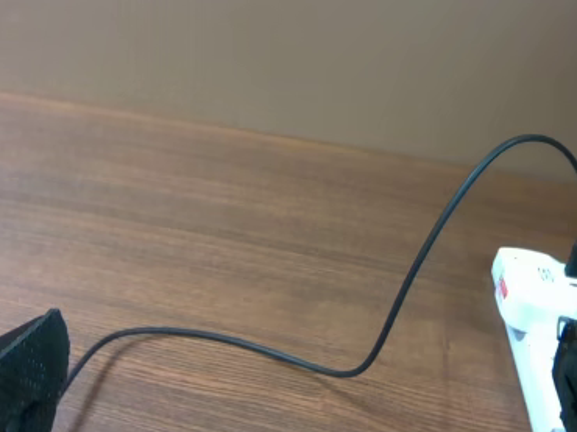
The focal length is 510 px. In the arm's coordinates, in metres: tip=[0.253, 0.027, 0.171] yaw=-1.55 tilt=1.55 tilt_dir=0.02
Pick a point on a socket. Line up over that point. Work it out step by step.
Socket: at (540, 298)
Going straight down, the gripper lands: below the image
Gap right in the image ≈ 0.162 m
Gap up in the image ≈ 0.184 m
Image right, in the arm's axes = (cos(yaw), sin(yaw)) = (cos(-1.55), sin(-1.55)) = (0.021, -1.000)
Image up, in the arm's axes = (-sin(yaw), cos(yaw)) = (1.000, 0.021)
Move = gap right × image right + gap up × image up = 0.162 × (0.021, -1.000) + 0.184 × (1.000, 0.021) = (0.187, -0.158) m
Target = tip + move = (0.253, 0.027) + (0.187, -0.158) = (0.440, -0.131) m
Distance to move = √(0.187² + (-0.158)²) = 0.245 m
Already lined up (within 0.02 m)? 0.245 ≥ 0.02, so no
